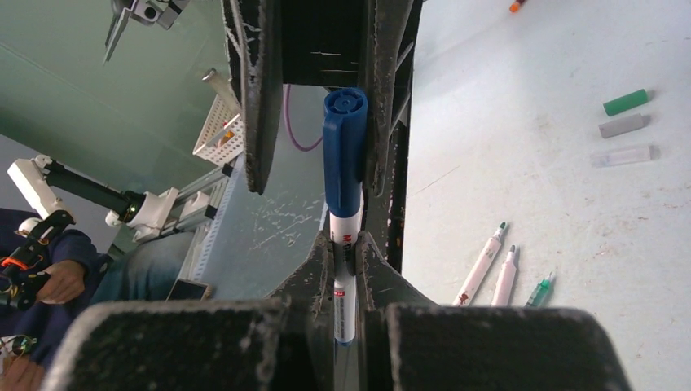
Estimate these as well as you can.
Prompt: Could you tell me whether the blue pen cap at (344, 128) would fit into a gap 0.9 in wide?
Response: yes

